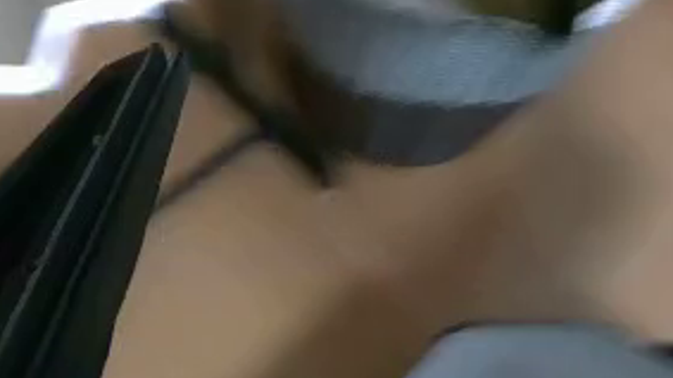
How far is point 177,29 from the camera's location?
114.5cm

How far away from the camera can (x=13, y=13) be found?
1.030 metres

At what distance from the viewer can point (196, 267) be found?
996 mm

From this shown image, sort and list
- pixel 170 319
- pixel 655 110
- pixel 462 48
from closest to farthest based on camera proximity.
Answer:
pixel 462 48 < pixel 170 319 < pixel 655 110

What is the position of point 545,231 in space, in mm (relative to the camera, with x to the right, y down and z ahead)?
(280, 55, 1047)

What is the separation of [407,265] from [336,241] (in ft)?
0.313

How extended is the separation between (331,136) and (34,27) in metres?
0.431

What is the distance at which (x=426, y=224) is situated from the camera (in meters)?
1.039

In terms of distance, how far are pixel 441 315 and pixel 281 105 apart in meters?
0.351

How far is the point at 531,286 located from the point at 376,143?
270 millimetres

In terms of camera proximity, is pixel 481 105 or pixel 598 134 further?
pixel 598 134

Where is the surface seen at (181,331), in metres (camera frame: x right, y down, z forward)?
(-0.178, 0.162, 0.958)

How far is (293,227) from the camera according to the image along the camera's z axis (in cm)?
102.3

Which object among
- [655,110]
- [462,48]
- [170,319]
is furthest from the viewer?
[655,110]

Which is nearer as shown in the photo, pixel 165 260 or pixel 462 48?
pixel 462 48

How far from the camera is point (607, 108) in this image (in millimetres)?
1147

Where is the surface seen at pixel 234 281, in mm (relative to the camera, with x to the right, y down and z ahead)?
(-123, 109, 987)

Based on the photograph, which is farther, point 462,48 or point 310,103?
point 310,103

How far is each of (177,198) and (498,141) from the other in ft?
1.454

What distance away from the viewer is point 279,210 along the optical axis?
1.032 meters

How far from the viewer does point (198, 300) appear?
97.7cm

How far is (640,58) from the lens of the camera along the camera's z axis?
1.202 m

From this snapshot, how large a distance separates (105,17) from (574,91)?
70.3cm
